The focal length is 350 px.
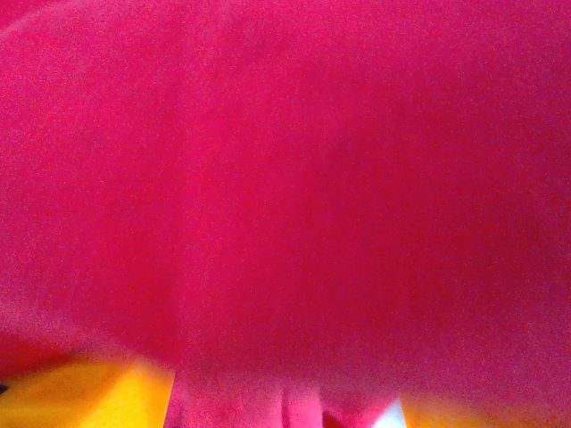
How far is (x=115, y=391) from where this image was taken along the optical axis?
0.06m

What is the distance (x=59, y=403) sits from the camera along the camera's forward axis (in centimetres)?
6.2
